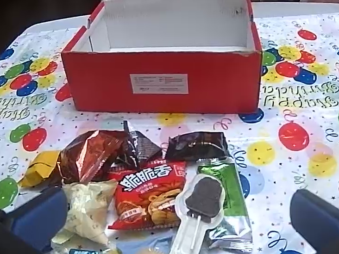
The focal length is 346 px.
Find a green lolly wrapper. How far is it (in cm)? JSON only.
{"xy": [230, 199], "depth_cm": 36.7}
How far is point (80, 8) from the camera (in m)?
2.816
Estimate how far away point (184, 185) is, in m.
0.381
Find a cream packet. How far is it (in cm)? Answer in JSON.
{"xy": [89, 208], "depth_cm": 34.2}
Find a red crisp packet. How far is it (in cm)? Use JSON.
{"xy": [149, 196], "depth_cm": 36.4}
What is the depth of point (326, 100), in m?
0.516
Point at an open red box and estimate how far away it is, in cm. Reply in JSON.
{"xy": [163, 83], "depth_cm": 48.2}
